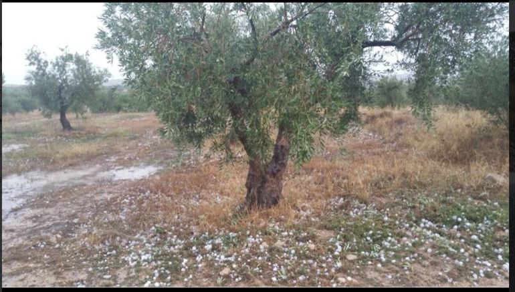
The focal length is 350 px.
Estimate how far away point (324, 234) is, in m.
6.486
